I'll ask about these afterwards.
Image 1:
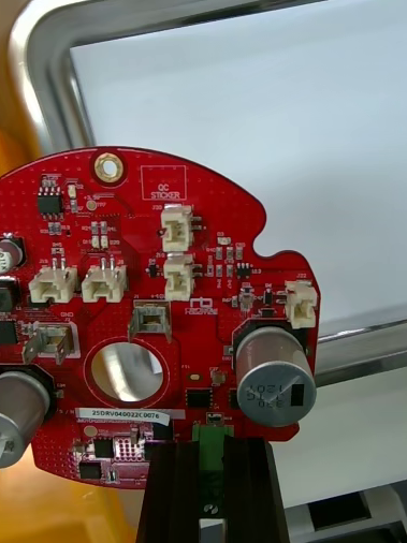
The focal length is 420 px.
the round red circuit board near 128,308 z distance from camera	4.1 inches
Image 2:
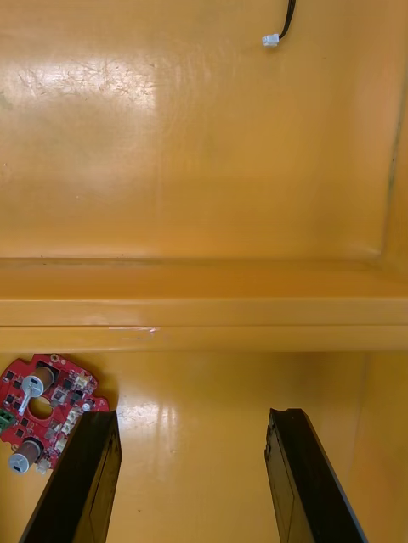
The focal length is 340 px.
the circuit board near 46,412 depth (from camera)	9.8 inches
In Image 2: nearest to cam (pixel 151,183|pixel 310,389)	Pixel 151,183
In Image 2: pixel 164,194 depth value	8.5 inches
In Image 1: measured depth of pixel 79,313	4.1 inches
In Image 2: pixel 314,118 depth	8.2 inches
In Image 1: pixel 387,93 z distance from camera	9.8 inches
